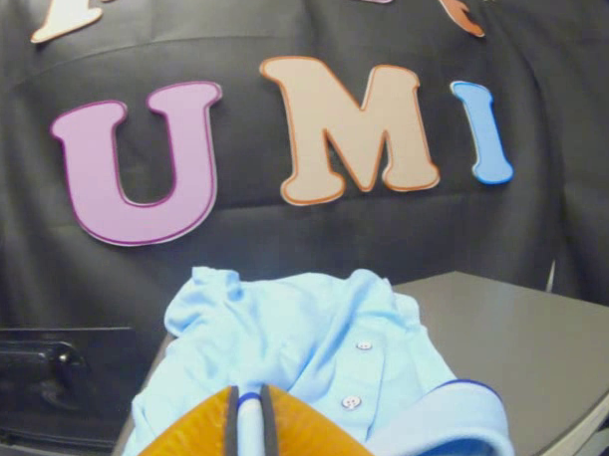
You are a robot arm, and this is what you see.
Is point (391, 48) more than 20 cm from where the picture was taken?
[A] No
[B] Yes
[B] Yes
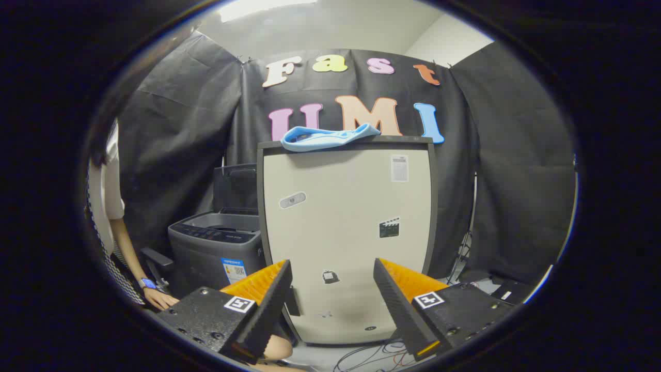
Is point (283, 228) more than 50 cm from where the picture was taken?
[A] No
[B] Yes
[A] No
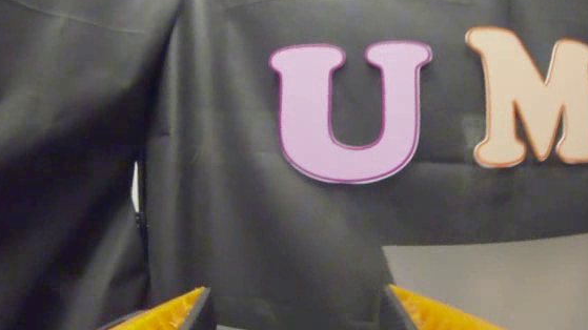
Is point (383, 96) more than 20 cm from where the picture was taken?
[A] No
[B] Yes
[B] Yes
